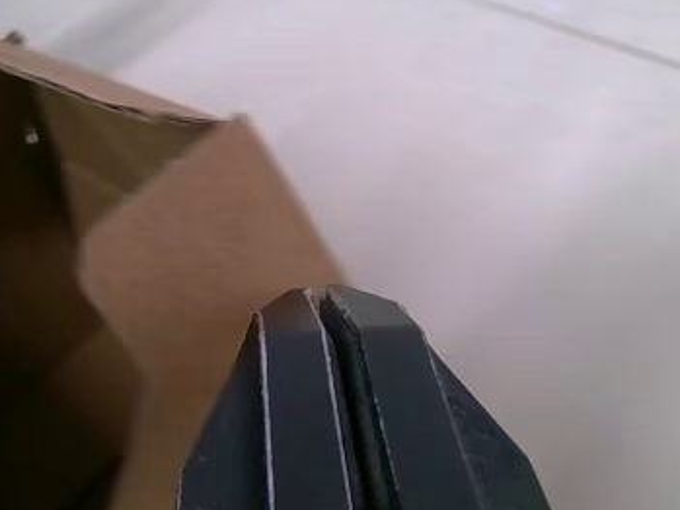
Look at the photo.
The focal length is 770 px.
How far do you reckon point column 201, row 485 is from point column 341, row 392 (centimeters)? Approx. 1.6 centimeters.
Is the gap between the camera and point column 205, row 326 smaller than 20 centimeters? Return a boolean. True
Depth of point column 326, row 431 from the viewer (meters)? Approx. 0.065 meters.
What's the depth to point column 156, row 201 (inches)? Approx. 3.7 inches.
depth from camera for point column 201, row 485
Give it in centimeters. Approx. 6.2 centimeters.
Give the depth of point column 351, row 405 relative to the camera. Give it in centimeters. Approx. 7.0 centimeters.
